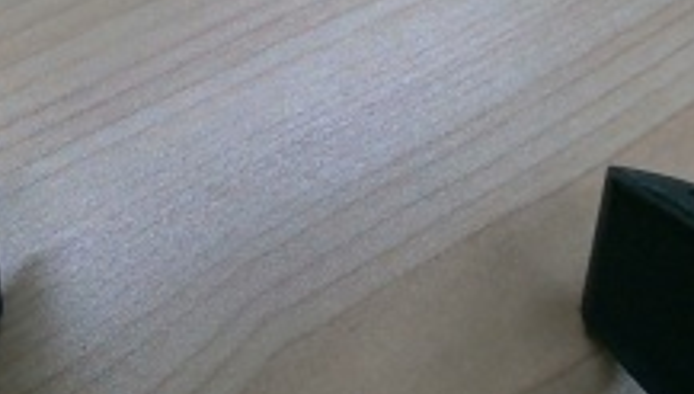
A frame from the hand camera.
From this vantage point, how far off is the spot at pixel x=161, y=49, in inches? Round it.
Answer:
The estimated depth of the spot at pixel x=161, y=49 from the camera is 5in.
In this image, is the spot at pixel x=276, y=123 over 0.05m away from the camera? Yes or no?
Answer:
Yes
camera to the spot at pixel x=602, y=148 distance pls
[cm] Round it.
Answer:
Relative to the camera, the spot at pixel x=602, y=148 sits at a depth of 12cm.
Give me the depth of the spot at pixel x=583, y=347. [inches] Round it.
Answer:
Measured from the camera, the spot at pixel x=583, y=347 is 4in away.
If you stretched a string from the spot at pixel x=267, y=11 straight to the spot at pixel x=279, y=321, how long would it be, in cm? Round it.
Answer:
Measured in 3D, the distance from the spot at pixel x=267, y=11 to the spot at pixel x=279, y=321 is 6cm.
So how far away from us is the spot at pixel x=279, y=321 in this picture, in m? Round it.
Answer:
From the lens, the spot at pixel x=279, y=321 is about 0.10m away.
